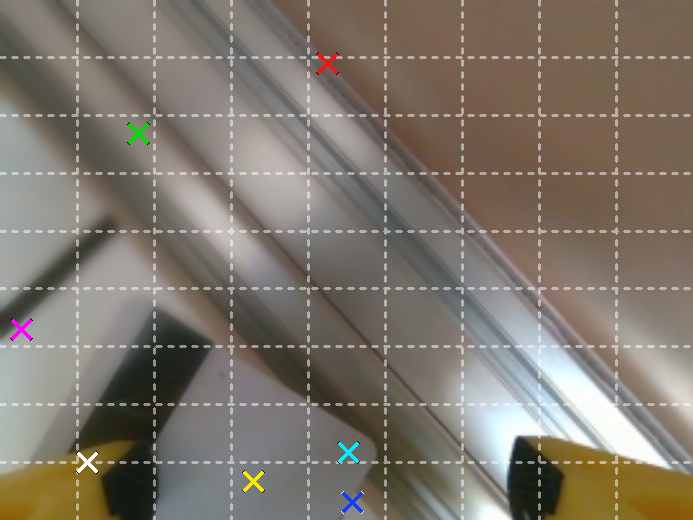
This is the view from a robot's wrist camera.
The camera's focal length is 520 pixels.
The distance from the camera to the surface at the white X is 8 centimeters.
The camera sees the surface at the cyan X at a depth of 9 centimeters.
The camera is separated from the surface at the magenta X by 9 centimeters.
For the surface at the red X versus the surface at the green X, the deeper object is the surface at the red X.
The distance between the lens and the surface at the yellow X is 9 centimeters.
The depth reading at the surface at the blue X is 9 centimeters.
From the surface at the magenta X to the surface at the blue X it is 7 centimeters.
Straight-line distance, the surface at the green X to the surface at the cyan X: 7 centimeters.
